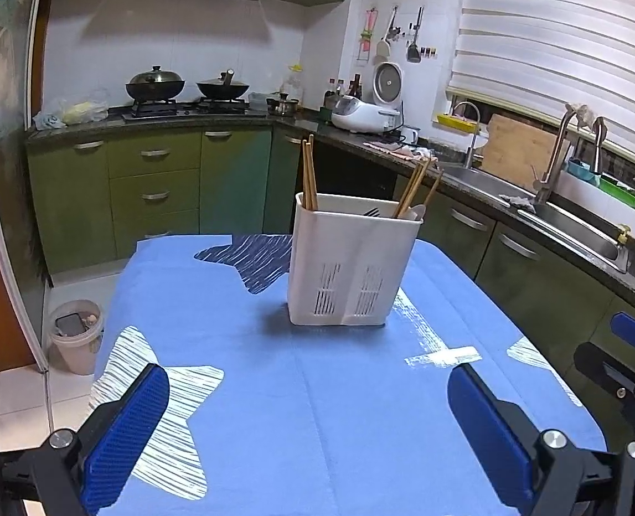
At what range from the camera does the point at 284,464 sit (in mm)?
254

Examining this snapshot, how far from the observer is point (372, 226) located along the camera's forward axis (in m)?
0.364

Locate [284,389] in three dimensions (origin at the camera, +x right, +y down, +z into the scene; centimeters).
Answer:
(-3.4, 13.5, 33.1)

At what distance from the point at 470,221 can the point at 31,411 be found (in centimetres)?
158.7

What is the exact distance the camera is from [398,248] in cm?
38.5

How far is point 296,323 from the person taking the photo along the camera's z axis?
0.422 m

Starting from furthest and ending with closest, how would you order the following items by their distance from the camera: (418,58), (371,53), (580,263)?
(371,53) > (418,58) > (580,263)

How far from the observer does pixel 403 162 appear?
1.105 metres

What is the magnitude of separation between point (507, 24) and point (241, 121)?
142.1 centimetres

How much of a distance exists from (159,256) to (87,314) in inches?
34.47

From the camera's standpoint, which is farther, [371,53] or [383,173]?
[371,53]

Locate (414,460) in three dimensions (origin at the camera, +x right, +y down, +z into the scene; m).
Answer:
(0.093, 0.190, 0.272)

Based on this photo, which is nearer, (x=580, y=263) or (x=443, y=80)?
(x=580, y=263)

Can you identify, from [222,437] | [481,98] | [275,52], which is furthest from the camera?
[275,52]

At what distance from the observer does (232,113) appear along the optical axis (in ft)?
5.531

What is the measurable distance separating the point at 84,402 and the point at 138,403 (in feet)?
3.961

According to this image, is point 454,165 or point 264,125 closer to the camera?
point 454,165

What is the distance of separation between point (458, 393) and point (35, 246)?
5.712 feet

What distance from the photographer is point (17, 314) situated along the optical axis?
0.806 m

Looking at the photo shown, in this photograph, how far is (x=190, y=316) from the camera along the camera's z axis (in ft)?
1.336

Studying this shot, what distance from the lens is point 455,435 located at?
300 mm

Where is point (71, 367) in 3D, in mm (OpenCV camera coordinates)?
(-918, 401, 981)

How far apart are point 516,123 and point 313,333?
54.19 inches
